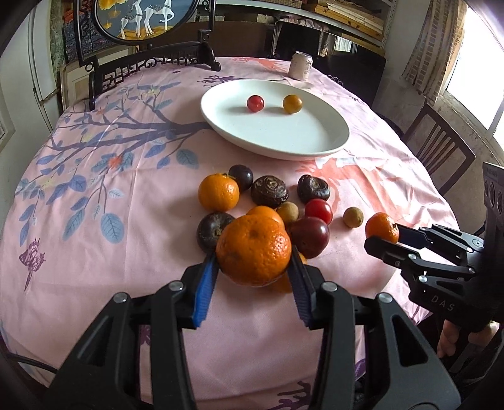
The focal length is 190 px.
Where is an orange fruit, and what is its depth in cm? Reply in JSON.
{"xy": [252, 252], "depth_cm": 9.9}
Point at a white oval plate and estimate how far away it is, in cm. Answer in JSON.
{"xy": [317, 131], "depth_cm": 31.3}
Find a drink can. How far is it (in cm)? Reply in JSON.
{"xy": [301, 61], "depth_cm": 45.4}
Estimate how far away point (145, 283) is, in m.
0.142
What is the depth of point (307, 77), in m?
0.505
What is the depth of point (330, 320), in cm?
5.4
